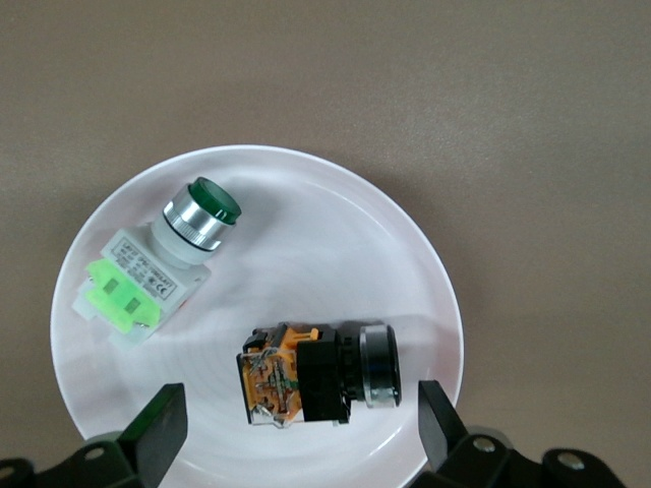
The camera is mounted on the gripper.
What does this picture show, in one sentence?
It shows two electrical push-button components lying on a white plate, with black gripper fingers at the bottom of the view.
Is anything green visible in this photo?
Yes, there is.
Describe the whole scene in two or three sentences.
A round white plate sits on a plain brownish surface and holds two push-button style electrical components. One has a green cap, a silver ring and a pale body with a bright green part, while the other is black with a silver ring and an orange section under clear plastic. Two black gripper fingers reach in from the bottom corners.
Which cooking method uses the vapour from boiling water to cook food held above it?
Steaming
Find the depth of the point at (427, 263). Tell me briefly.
6.7 in from the camera.
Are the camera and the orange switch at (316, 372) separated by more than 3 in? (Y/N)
Y
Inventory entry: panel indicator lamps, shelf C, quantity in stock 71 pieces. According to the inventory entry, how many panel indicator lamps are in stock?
71 pieces
